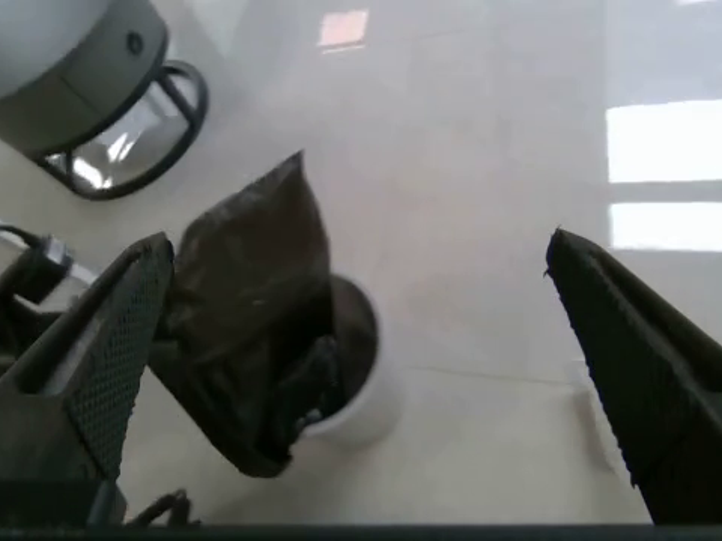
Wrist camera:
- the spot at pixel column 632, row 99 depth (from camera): 34.9 inches
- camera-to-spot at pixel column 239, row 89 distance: 42.8 inches
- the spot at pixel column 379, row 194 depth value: 35.5 inches
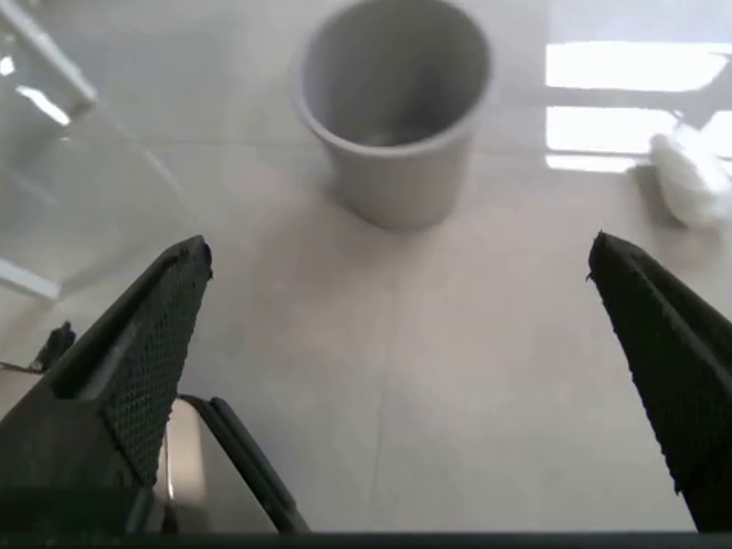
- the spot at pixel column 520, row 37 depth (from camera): 30.1 inches
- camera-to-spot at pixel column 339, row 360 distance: 26.0 inches
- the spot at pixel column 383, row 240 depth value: 27.2 inches
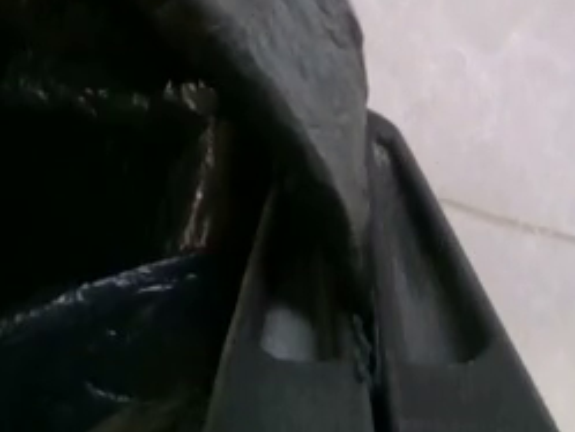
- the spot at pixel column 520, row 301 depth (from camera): 12.7 inches
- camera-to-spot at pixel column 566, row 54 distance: 12.4 inches
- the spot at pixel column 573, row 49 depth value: 12.4 inches
